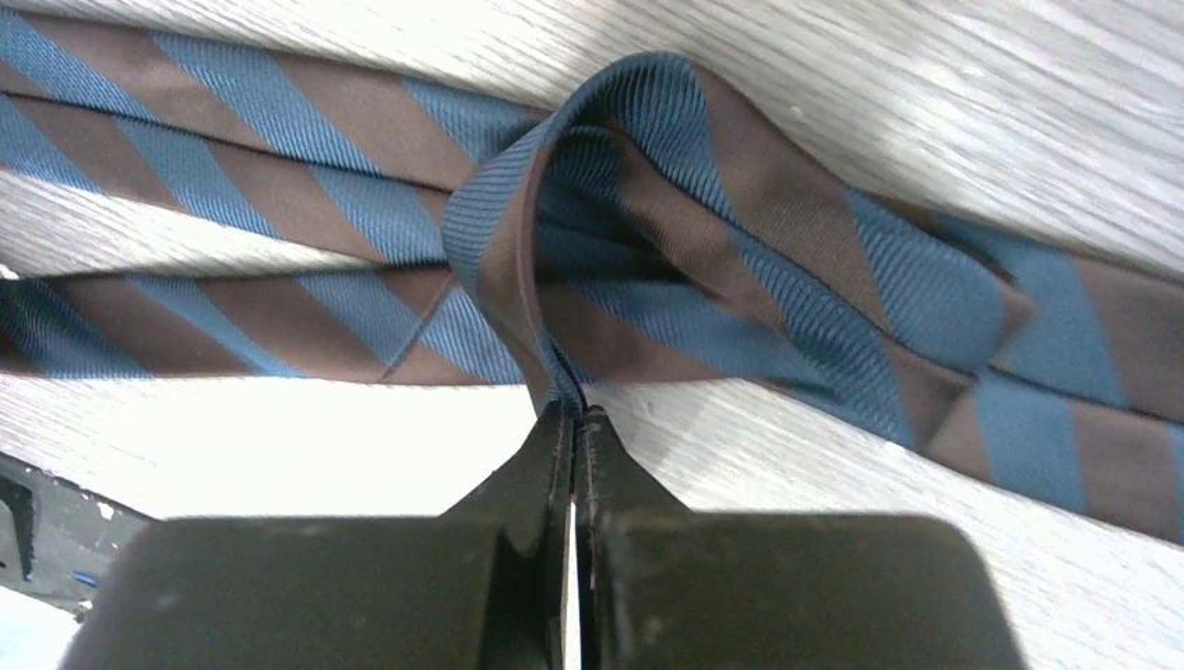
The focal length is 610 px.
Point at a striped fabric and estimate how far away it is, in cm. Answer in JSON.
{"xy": [610, 240], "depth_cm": 14.2}
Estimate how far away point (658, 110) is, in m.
0.122
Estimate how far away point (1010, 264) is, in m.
0.130
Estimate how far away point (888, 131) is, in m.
0.124
